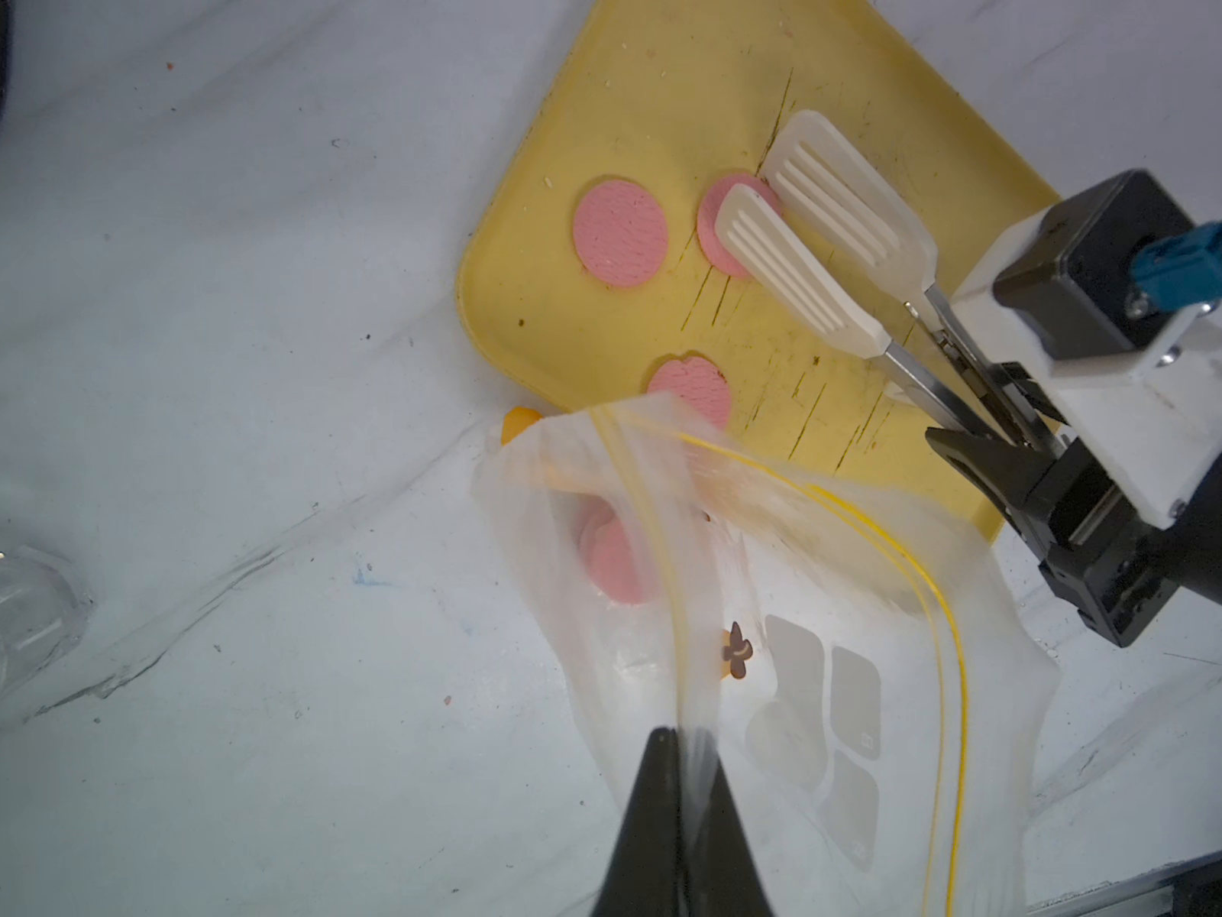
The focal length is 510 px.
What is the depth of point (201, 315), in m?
0.21
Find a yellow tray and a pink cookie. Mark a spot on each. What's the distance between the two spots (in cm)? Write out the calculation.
Yellow tray: pixel (683, 78), depth ~ 23.0 cm
Pink cookie: pixel (618, 215), depth ~ 23.1 cm
Difference in the image plane ~ 6.4 cm
Depth difference = 23.1 - 23.0 = 0.1 cm
Distance = sqrt(difference in the image plane**2 + depth difference**2) = sqrt(6.4**2 + 0.1**2) = 6.4 cm
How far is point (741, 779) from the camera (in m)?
0.28
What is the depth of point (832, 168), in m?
0.22
